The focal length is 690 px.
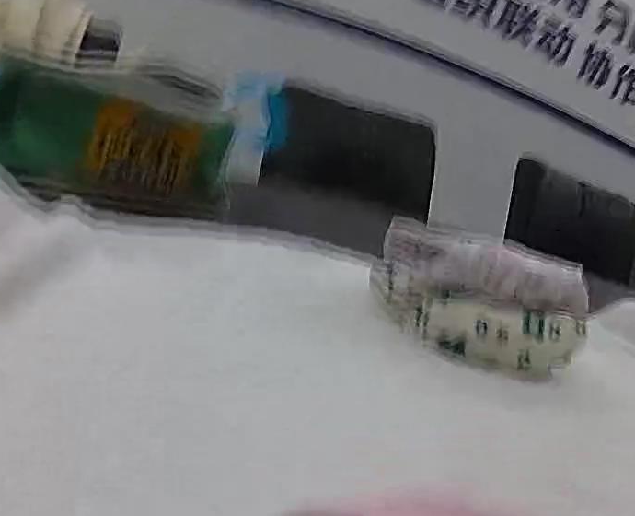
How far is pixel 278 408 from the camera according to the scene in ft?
1.282

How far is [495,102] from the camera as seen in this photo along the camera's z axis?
294.9 cm

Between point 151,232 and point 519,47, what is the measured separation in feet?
8.698

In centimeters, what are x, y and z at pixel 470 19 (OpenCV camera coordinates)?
(62.4, -105.1, 279.4)

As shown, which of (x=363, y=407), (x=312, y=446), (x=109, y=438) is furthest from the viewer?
(x=363, y=407)

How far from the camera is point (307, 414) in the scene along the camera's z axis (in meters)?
0.394

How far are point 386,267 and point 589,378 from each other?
23.3 centimetres

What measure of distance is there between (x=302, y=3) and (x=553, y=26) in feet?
3.776

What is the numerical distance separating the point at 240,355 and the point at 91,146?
0.375 meters

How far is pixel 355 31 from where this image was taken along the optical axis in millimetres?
2684

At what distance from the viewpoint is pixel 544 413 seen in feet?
1.691

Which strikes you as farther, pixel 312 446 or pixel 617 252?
pixel 617 252

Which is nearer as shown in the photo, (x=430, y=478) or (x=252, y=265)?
(x=430, y=478)

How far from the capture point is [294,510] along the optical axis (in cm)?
29.8

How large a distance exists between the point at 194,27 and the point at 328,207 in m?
1.693

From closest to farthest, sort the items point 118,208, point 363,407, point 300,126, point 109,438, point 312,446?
point 109,438 → point 312,446 → point 363,407 → point 118,208 → point 300,126

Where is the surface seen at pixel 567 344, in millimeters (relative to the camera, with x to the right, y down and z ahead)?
(221, 71, 579)

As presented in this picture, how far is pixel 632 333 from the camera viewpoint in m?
0.858

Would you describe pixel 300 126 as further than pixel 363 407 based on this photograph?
Yes

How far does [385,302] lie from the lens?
0.630 m

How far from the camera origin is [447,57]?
2.825 meters

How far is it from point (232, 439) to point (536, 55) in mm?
2958

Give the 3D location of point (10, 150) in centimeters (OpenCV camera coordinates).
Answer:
(-32.8, -13.0, 68.7)
